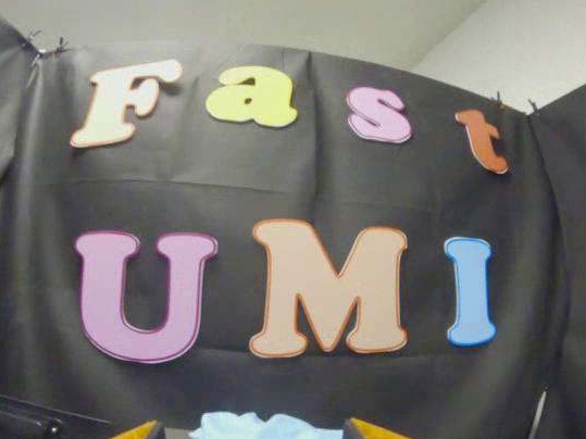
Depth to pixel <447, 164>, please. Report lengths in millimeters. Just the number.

871

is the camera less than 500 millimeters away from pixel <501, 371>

No.

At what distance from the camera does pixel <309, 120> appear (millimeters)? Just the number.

853

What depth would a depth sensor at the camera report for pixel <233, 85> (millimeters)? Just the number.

872

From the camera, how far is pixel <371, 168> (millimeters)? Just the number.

812

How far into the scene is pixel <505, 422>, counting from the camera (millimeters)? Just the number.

616

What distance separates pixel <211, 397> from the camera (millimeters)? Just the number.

583

